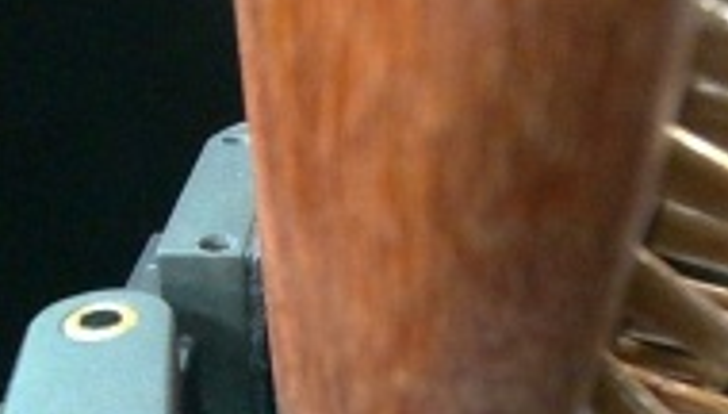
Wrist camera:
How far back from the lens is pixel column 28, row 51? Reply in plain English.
It's 116.3 cm away.
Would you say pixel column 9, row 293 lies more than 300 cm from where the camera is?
no
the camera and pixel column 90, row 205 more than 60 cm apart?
yes
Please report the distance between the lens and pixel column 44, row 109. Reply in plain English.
It's about 119.4 cm away.
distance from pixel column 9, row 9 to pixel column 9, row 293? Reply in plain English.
Roughly 40.2 cm.
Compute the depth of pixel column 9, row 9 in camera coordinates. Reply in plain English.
Maybe 113.7 cm.
